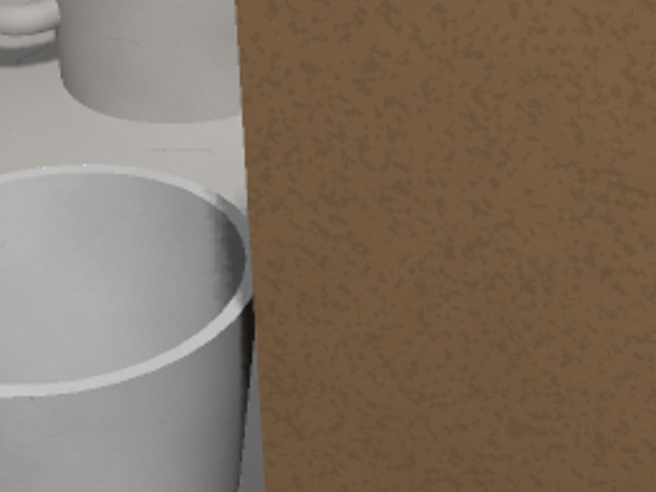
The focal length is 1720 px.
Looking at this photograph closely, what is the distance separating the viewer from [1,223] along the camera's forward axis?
1.114 ft

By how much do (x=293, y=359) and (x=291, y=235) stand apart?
0.077 feet

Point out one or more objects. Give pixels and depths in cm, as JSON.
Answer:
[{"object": "cup", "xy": [69, 473], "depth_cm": 29.3}]

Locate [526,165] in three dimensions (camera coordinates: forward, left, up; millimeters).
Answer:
(240, -28, 11)

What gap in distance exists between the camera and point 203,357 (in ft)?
0.959

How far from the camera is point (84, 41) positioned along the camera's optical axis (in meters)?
0.519

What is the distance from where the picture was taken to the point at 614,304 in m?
0.247

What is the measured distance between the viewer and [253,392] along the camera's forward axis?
1.352 feet

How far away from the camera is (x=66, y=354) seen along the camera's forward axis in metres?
0.356

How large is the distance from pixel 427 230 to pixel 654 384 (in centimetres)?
4.1

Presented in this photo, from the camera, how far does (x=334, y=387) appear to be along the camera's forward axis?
27.5 cm

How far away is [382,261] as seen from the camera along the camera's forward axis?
0.846 ft

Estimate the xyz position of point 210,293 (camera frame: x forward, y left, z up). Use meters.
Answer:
(0.336, 0.023, -0.009)
